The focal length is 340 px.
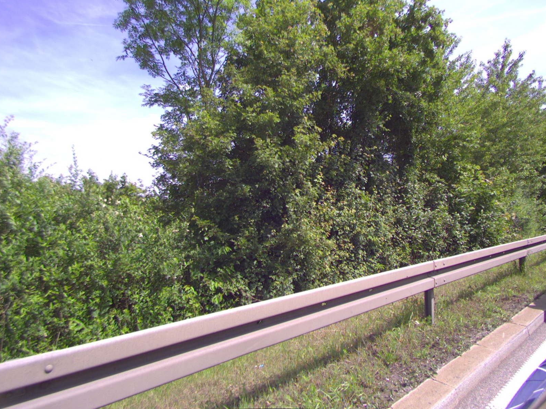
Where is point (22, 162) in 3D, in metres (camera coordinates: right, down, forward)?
(-3.61, -0.59, 4.89)

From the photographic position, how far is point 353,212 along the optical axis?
6522 millimetres

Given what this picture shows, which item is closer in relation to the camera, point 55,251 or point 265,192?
point 55,251

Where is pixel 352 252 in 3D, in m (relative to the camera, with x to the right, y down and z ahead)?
(1.62, 0.94, 6.90)

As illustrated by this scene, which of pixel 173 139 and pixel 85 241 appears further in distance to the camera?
pixel 173 139

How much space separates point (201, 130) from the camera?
5466 millimetres

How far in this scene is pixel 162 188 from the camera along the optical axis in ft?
29.7

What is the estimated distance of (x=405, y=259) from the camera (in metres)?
7.98

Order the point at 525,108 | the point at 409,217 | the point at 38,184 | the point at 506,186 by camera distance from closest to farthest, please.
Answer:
1. the point at 38,184
2. the point at 409,217
3. the point at 506,186
4. the point at 525,108

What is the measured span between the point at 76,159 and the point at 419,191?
25.3 ft

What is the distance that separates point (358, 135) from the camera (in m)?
7.54

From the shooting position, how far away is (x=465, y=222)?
10048 mm

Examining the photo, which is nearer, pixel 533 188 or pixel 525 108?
pixel 525 108

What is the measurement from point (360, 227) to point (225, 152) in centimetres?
296

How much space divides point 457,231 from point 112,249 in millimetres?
8468

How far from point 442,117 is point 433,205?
3039 millimetres

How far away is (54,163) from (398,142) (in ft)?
26.8

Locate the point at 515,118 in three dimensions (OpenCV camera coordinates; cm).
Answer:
(1010, -345, 1397)

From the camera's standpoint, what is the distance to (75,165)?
15.0 ft

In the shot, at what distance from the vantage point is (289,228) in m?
5.35

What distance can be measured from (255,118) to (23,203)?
3.02 meters

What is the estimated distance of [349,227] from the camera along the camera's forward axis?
646 cm

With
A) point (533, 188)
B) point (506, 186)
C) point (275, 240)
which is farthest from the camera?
point (533, 188)
